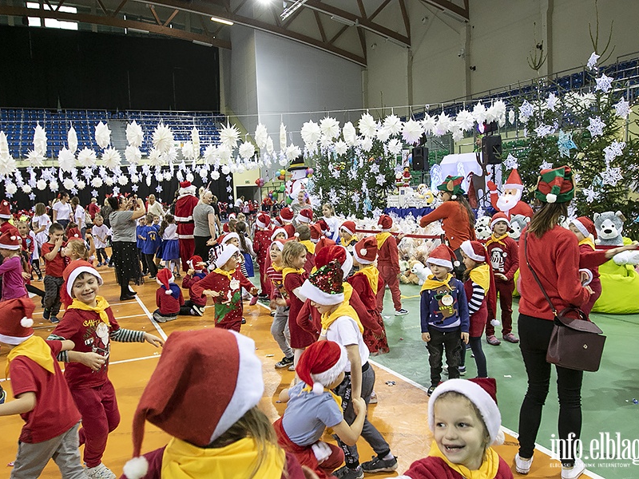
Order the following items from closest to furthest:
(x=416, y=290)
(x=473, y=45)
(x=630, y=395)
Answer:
(x=630, y=395) < (x=416, y=290) < (x=473, y=45)

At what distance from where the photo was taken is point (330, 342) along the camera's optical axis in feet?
7.34

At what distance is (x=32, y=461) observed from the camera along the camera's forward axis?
8.08 feet

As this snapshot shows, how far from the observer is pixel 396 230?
9.55m

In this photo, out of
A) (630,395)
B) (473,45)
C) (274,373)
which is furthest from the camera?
(473,45)

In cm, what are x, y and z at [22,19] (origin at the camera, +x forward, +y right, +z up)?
(2301, -1382, 1025)

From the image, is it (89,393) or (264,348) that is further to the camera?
(264,348)

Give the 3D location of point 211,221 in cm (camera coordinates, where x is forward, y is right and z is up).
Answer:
(749, -164, 27)

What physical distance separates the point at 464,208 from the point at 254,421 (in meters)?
4.78

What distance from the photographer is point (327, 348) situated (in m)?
2.20

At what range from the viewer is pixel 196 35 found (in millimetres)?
23847

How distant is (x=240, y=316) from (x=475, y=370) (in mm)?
2245

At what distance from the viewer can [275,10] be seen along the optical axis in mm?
22382

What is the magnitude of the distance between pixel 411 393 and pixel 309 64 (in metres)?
21.2

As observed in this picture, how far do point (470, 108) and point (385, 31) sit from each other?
20.3 ft

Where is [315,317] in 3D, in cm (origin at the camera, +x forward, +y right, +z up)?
(341, -3, -54)

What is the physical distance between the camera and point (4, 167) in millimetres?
11948

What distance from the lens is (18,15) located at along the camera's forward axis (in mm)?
20129

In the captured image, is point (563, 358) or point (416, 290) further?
point (416, 290)

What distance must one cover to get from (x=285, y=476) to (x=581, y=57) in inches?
629

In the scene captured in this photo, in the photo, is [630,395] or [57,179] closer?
[630,395]

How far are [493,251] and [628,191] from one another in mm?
3119

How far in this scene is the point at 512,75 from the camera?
16.3 metres
